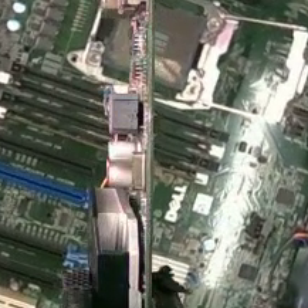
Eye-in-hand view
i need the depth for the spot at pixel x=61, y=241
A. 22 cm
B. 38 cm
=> B
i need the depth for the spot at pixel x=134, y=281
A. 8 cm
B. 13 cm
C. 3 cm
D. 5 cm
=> B
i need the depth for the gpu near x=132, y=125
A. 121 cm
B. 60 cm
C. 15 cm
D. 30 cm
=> C
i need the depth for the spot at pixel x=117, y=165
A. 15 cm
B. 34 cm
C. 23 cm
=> A
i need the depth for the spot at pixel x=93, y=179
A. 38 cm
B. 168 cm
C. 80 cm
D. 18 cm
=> A
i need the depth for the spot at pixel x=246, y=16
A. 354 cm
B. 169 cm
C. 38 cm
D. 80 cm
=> C
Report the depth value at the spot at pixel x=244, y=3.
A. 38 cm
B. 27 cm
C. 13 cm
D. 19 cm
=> A
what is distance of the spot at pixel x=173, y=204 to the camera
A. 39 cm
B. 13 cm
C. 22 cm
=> A
